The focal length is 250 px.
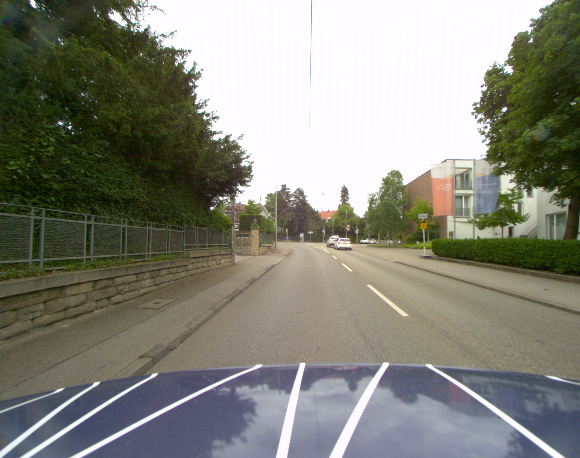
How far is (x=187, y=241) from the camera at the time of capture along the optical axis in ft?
28.8

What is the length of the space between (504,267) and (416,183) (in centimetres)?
2782

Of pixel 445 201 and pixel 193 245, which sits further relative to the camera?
pixel 445 201

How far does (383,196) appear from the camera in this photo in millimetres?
35675

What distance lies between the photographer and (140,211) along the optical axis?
6242mm

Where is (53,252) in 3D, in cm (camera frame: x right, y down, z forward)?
(-403, 42, 444)

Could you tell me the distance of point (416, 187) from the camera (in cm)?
3539

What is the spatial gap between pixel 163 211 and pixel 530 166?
554 inches

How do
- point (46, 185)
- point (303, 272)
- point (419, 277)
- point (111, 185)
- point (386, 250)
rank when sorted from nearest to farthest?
point (46, 185) < point (111, 185) < point (419, 277) < point (303, 272) < point (386, 250)

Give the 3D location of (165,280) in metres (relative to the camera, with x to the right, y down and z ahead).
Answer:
(-3.46, 1.44, 7.02)

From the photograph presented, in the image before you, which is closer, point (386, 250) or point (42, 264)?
point (42, 264)

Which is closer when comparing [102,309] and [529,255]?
[102,309]

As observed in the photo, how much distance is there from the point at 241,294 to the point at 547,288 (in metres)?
9.40

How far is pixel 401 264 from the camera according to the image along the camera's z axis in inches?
552

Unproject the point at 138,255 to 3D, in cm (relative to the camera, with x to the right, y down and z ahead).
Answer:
(-379, 67, 640)

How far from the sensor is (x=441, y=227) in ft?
92.5

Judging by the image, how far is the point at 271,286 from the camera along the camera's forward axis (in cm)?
847

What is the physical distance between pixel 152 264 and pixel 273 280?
4.30 m

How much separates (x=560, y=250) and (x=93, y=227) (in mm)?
13631

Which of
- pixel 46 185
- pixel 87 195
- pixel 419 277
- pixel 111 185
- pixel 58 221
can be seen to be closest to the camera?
pixel 46 185

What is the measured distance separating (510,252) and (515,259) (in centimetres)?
38

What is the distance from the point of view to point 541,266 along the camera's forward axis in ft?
28.4

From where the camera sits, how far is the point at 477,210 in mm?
17440
